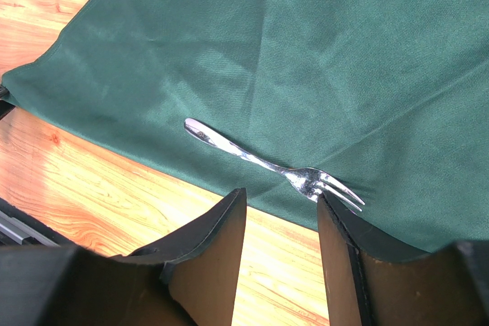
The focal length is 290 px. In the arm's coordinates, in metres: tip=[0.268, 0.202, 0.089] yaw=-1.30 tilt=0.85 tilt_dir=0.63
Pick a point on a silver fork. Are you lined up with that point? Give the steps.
Silver fork: pixel (310, 180)
Where the gripper would land if lowered vertically: (318, 176)
Error right in the image ≈ -0.006 m
Error up in the image ≈ -0.003 m
Image right, in the arm's axes = (cos(yaw), sin(yaw)) = (cos(-1.30), sin(-1.30)) = (0.267, -0.964)
Image up, in the arm's axes = (-sin(yaw), cos(yaw)) = (0.964, 0.267)
Move = error right × image right + error up × image up = -0.006 × (0.267, -0.964) + (-0.003) × (0.964, 0.267) = (-0.004, 0.005) m
New position = tip + move = (0.268, 0.202) + (-0.004, 0.005) = (0.264, 0.207) m
Length of the move = √((-0.004)² + 0.005²) = 0.006 m
Lined up (within 0.02 m)? 0.006 < 0.02, so yes
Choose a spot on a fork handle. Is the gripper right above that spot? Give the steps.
Fork handle: pixel (197, 129)
Where the gripper would land if lowered vertically: (318, 176)
Error right in the image ≈ -0.108 m
Error up in the image ≈ 0.035 m
Image right, in the arm's axes = (cos(yaw), sin(yaw)) = (cos(-1.30), sin(-1.30)) = (0.267, -0.964)
Image up, in the arm's axes = (-sin(yaw), cos(yaw)) = (0.964, 0.267)
Move = error right × image right + error up × image up = -0.108 × (0.267, -0.964) + 0.035 × (0.964, 0.267) = (0.005, 0.113) m
New position = tip + move = (0.268, 0.202) + (0.005, 0.113) = (0.273, 0.315) m
Length of the move = √(0.005² + 0.113²) = 0.113 m
Lined up (within 0.02 m)? 0.113 ≥ 0.02, so no
